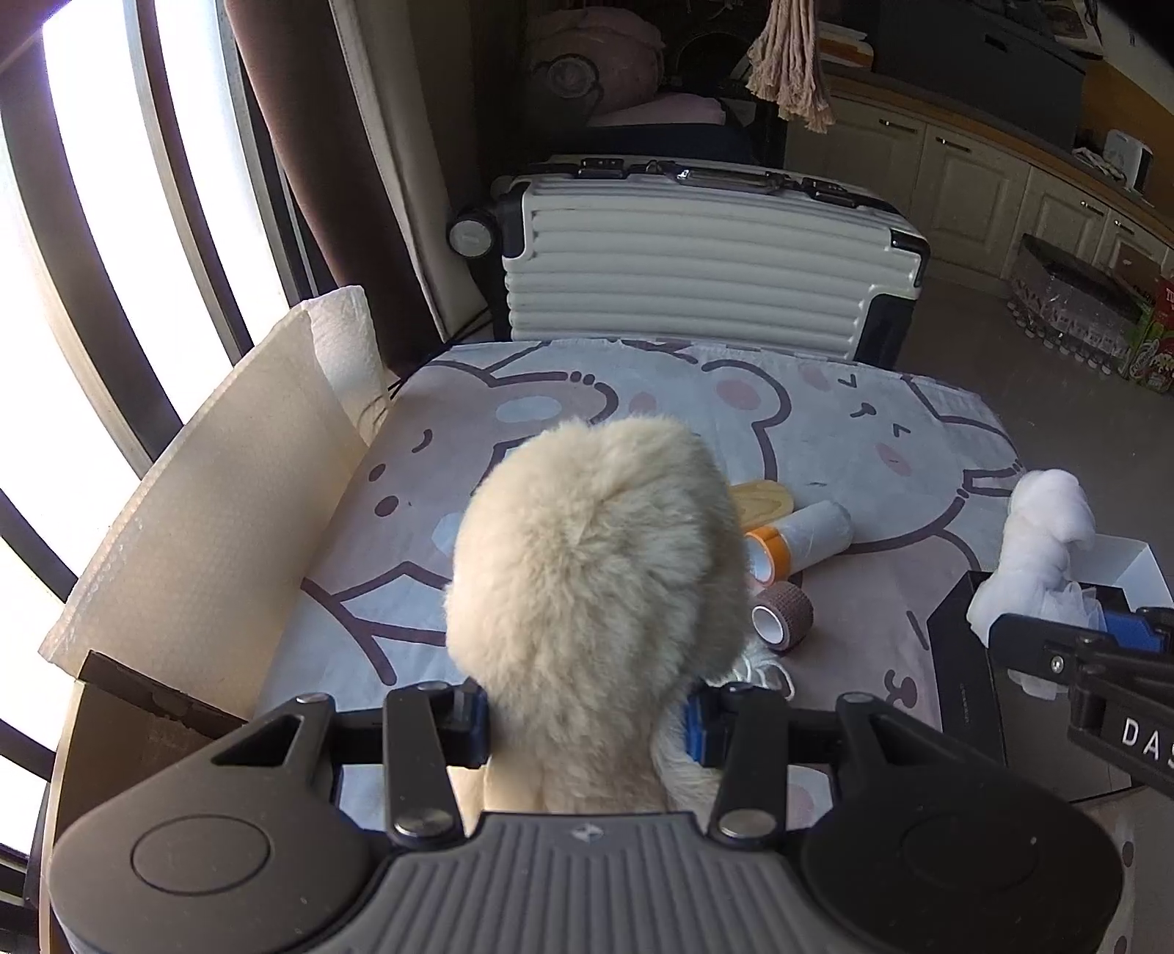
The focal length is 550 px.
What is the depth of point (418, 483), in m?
0.492
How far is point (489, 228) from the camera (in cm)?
51.5
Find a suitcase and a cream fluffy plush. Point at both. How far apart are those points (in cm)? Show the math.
Suitcase: at (613, 246), depth ≈ 52.5 cm
Cream fluffy plush: at (596, 591), depth ≈ 11.2 cm
Gap in the image plane ≈ 32.0 cm
Depth gap = 52.5 - 11.2 = 41.3 cm
Straight-line distance = √(gap in the image plane² + depth gap²) = √(32.0² + 41.3²) = 52.2 cm
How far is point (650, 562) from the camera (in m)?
0.115
